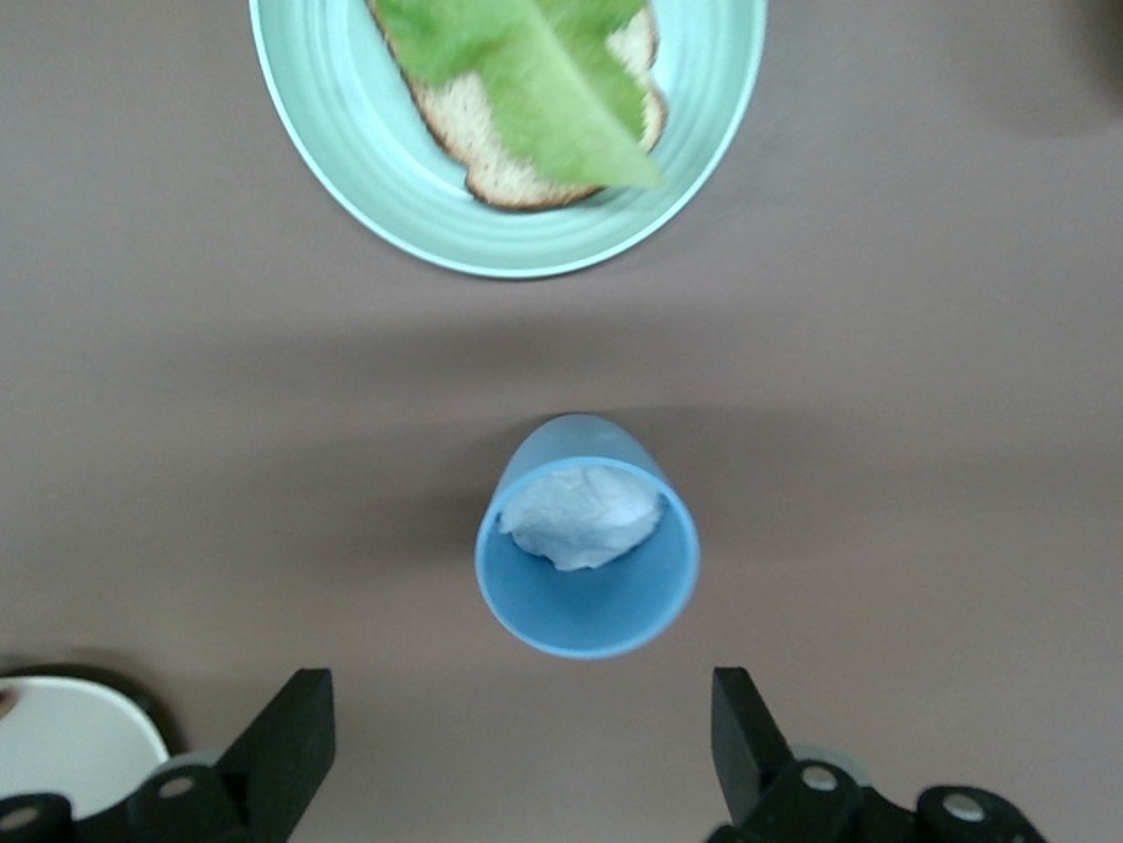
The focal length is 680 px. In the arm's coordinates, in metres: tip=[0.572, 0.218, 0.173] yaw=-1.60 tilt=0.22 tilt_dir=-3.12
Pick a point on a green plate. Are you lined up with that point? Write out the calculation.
Green plate: pixel (341, 97)
Going straight down, the gripper lands at: (538, 484)
Offset right in the picture ≈ -0.078 m
Offset up in the picture ≈ 0.157 m
Picture right, in the arm's axes = (cos(yaw), sin(yaw)) = (cos(-1.60), sin(-1.60)) = (-0.029, -1.000)
Picture up, in the arm's axes = (-sin(yaw), cos(yaw)) = (1.000, -0.029)
Move = offset right × picture right + offset up × picture up = -0.078 × (-0.029, -1.000) + 0.157 × (1.000, -0.029) = (0.159, 0.073) m
Target = tip + move = (0.572, 0.218) + (0.159, 0.073) = (0.731, 0.291) m
Length of the move = √(0.159² + 0.073²) = 0.175 m
Lined up (within 0.02 m)? 0.175 ≥ 0.02, so no
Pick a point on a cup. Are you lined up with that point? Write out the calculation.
Cup: pixel (599, 613)
Going straight down, the gripper lands at: (538, 484)
Offset right in the picture ≈ 0.024 m
Offset up in the picture ≈ -0.049 m
Picture right, in the arm's axes = (cos(yaw), sin(yaw)) = (cos(-1.60), sin(-1.60)) = (-0.029, -1.000)
Picture up, in the arm's axes = (-sin(yaw), cos(yaw)) = (1.000, -0.029)
Move = offset right × picture right + offset up × picture up = 0.024 × (-0.029, -1.000) + (-0.049) × (1.000, -0.029) = (-0.050, -0.023) m
Target = tip + move = (0.572, 0.218) + (-0.050, -0.023) = (0.522, 0.195) m
Length of the move = √((-0.050)² + (-0.023)²) = 0.055 m
Lined up (within 0.02 m)? 0.055 ≥ 0.02, so no
